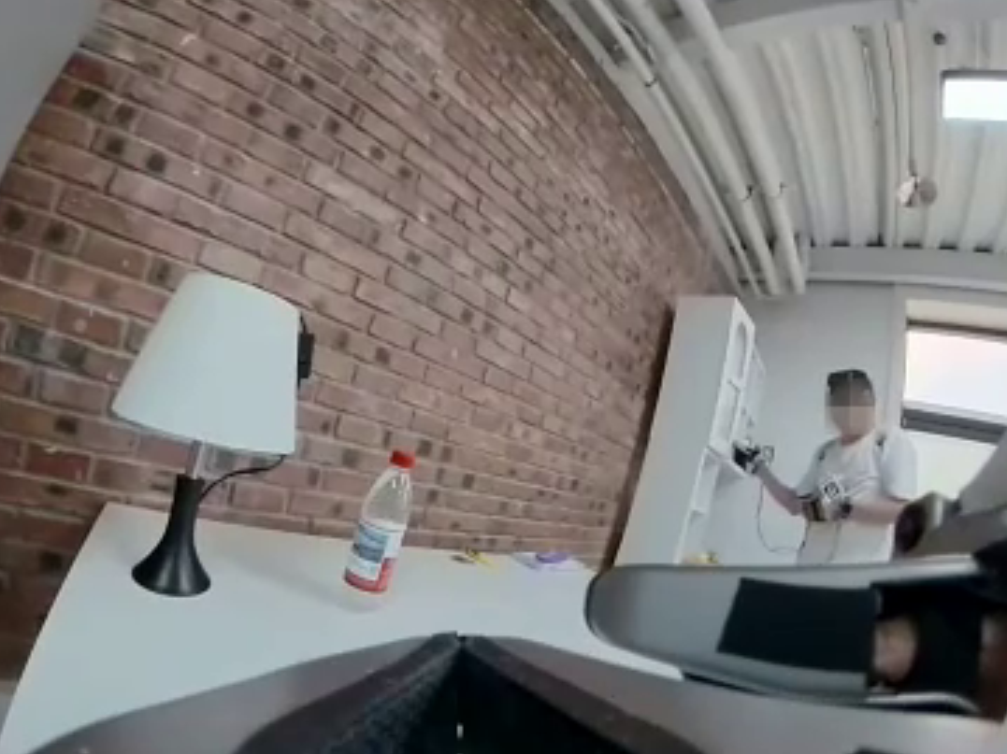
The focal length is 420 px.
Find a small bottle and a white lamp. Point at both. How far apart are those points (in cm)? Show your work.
Small bottle: at (377, 545), depth ≈ 54.2 cm
White lamp: at (214, 377), depth ≈ 38.7 cm
Offset across the image ≈ 24.7 cm
Depth offset = 54.2 - 38.7 = 15.5 cm
Straight-line distance = sqrt(offset across the image^2 + depth offset^2) = sqrt(24.7^2 + 15.5^2) = 29.2 cm
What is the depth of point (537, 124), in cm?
113.5
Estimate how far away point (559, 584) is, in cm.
97.4
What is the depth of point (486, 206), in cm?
106.3
